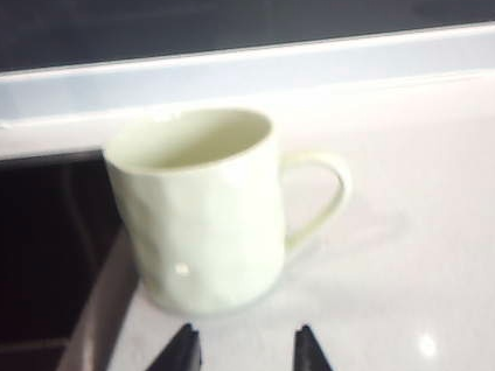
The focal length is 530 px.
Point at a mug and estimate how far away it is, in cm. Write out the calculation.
Location: (206, 209)
Edge pixels: (128, 233), (346, 170)
Apparent size = √((346 − 128)² + (233 − 170)²) = 227 px
Actual size ≈ 11.9 cm
Distance from the camera = focal length × actual size / apparent size = 530 × 11.9 / 227 = 27.8 cm
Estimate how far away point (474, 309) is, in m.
0.271
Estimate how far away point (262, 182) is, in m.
0.268
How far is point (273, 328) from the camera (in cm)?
27.2
